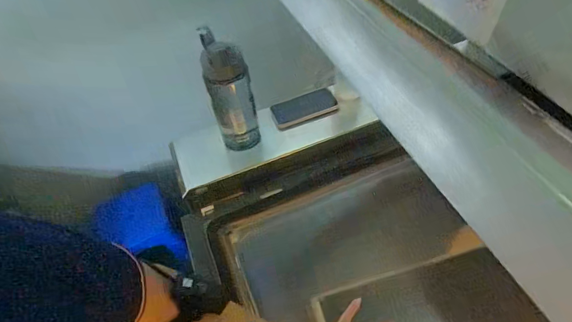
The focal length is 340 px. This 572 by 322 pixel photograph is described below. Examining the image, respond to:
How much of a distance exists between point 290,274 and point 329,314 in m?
0.135

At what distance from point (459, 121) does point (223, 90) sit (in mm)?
570

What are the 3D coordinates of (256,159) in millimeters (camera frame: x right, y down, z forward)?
(-71, -4, 836)

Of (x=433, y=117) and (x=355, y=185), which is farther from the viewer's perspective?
(x=433, y=117)

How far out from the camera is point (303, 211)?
0.751 meters

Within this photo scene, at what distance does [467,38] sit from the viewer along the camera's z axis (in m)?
0.709

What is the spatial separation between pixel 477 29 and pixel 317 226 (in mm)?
510

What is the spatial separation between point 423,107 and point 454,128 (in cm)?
9.3

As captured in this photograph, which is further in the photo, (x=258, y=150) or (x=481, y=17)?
(x=258, y=150)

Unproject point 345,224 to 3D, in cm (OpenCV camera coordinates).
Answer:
(12.8, 13.6, 73.5)

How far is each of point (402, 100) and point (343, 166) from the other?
0.751ft

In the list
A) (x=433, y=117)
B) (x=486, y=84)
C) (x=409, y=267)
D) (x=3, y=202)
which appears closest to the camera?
(x=3, y=202)

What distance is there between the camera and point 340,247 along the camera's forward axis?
2.366ft

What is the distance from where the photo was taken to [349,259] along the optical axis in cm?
70.9

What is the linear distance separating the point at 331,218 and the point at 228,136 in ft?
0.981

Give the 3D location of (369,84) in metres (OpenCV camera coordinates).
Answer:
(0.201, -0.183, 0.825)

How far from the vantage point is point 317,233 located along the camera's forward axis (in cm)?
73.7

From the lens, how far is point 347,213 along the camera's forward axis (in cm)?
74.1

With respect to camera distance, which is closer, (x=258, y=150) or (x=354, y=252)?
(x=354, y=252)

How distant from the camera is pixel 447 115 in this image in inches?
33.55

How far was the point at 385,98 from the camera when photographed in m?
0.850

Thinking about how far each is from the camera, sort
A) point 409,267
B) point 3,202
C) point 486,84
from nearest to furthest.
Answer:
point 3,202 < point 409,267 < point 486,84

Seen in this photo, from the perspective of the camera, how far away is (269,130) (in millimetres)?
809
